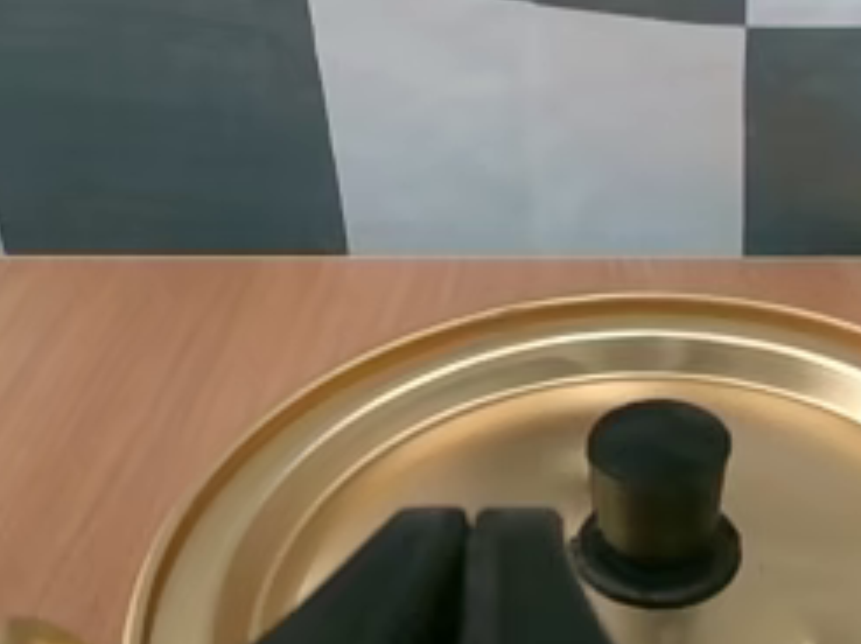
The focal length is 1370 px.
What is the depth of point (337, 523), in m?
0.254
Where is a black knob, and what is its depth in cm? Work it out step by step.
Location: (656, 544)
Edge pixels: (658, 400), (658, 603)
Span in the image = 603 - 400 = 203 px
Real span ~ 3.4 cm
Depth = focal length * real span / span in the image = 1370 * 3.4 / 203 = 22.9 cm
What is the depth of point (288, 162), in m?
0.519
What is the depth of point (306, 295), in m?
0.447
